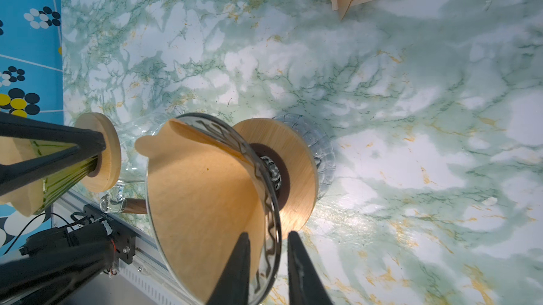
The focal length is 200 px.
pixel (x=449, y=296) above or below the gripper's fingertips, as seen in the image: below
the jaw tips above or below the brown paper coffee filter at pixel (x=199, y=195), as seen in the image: below
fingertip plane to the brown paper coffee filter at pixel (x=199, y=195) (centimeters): 5
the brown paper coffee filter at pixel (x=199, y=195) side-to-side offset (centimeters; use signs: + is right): -5
